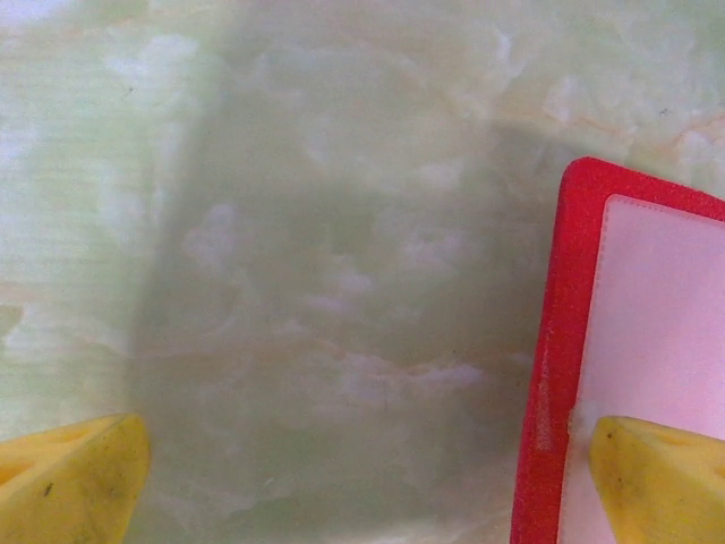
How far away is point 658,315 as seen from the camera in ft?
0.37

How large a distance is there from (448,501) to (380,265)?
6.0cm

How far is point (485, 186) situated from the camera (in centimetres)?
10.9

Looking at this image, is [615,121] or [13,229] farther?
[615,121]

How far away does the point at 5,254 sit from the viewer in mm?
91

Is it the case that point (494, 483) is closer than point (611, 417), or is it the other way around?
point (611, 417)

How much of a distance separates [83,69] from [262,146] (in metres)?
0.04

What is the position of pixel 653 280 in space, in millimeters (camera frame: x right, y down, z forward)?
(75, 2, 114)

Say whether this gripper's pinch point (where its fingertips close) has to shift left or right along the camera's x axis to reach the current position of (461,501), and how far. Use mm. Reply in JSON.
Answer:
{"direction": "right", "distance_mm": 23}

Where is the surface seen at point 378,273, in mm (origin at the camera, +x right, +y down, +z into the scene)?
(4, 0, 105)

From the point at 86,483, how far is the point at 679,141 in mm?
157

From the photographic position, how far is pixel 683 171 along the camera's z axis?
0.392ft

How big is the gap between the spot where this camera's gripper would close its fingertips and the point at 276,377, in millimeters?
22

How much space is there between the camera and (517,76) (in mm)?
111

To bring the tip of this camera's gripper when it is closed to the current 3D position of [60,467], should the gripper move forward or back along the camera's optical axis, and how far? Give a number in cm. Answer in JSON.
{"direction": "back", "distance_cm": 2.7}

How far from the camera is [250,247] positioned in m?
0.10

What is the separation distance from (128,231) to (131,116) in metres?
0.03

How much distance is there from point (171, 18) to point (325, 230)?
0.06 meters

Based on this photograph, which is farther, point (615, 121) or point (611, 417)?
point (615, 121)

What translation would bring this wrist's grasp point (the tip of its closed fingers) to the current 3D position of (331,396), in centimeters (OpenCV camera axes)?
(-0.8, -0.1, 0.8)

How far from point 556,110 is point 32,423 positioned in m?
0.14

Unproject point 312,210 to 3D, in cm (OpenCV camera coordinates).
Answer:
(-1.2, -1.4, 10.2)

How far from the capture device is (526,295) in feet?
0.37

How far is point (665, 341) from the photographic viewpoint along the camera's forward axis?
11.4 cm

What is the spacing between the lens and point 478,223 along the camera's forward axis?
109 mm
